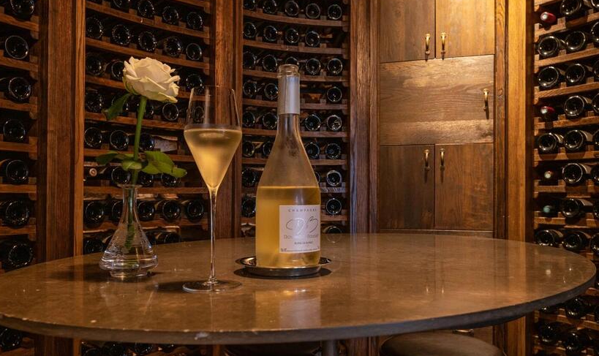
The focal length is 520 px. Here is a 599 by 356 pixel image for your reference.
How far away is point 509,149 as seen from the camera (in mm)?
3474

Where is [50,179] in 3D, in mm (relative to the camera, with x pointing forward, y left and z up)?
(2566, 1242, -8)

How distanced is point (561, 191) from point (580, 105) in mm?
530

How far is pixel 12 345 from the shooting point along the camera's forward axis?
2368mm

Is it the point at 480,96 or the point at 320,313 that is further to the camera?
the point at 480,96

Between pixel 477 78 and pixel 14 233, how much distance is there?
3009 millimetres

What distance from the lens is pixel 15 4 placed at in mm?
2482

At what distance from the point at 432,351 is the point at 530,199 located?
2177mm

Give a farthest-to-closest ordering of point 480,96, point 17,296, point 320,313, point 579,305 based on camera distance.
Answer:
point 480,96, point 579,305, point 17,296, point 320,313

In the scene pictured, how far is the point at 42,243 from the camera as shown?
8.33 ft

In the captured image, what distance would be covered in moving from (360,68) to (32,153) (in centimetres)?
228

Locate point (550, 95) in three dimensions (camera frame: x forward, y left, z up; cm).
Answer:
(327, -157, 52)

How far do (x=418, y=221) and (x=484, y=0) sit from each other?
160cm

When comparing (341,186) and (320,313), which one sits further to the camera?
(341,186)

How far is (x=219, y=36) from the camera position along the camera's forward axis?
3.38m

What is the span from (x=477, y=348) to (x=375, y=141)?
235 cm

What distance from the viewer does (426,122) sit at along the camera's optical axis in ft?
12.3

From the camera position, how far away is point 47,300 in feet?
2.70

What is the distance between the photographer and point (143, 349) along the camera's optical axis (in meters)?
2.96

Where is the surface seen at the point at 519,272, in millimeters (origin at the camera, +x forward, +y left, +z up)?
(1101, -469, -201)

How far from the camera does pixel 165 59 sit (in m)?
3.16

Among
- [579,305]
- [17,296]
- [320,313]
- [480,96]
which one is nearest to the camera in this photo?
[320,313]

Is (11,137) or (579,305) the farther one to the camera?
(579,305)
